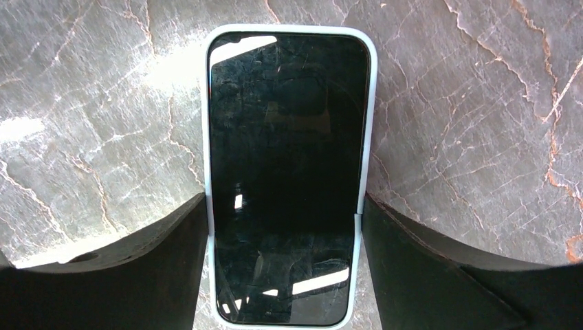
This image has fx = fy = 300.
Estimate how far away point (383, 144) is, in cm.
14.6
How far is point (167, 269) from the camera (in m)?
0.092
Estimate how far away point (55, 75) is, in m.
0.139
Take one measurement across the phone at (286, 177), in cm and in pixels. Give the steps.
Real span ≈ 7.7 cm
Endpoints: (205, 174), (365, 180)
Apparent span = sqrt((365 - 205)^2 + (180 - 174)^2) = 160 px
